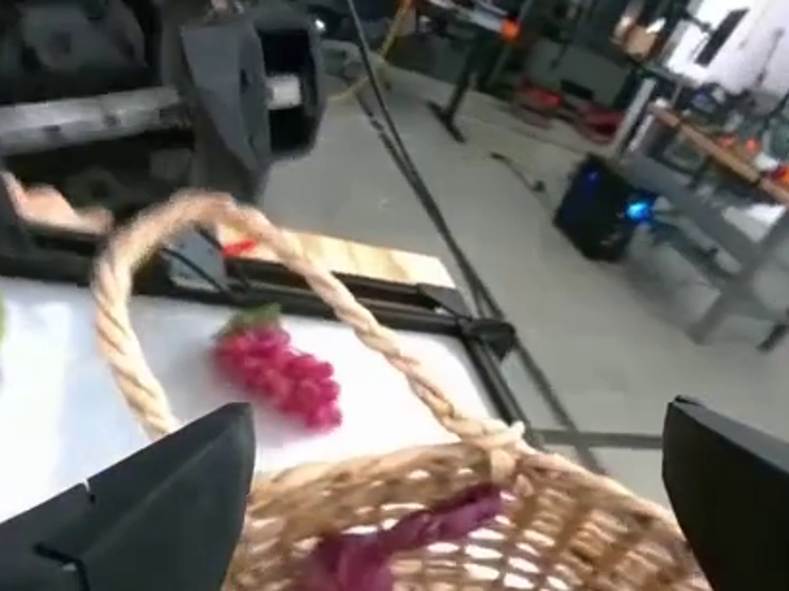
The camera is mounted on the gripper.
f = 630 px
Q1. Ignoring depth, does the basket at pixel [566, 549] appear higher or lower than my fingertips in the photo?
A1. lower

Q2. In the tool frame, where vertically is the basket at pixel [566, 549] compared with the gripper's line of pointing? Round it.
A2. 17 centimetres down

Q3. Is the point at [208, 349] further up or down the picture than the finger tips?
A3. up

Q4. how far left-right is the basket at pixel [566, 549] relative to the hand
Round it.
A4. 7 centimetres to the right

